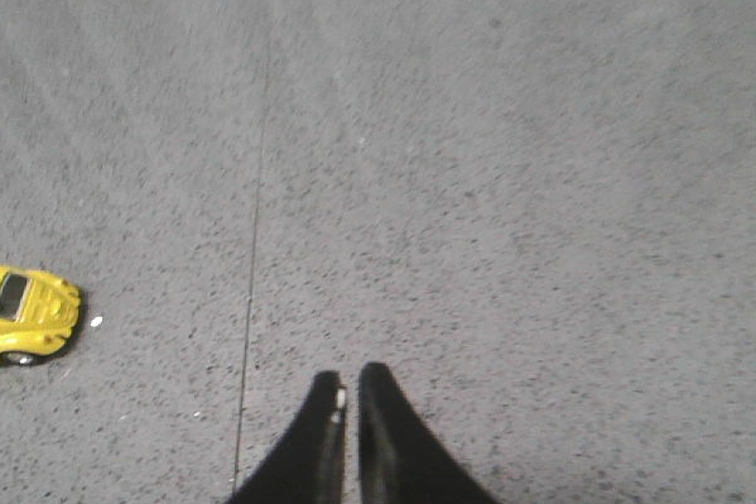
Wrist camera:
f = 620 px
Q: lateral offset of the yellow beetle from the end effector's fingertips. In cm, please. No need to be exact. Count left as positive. +16
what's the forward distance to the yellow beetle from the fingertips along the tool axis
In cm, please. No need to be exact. 17
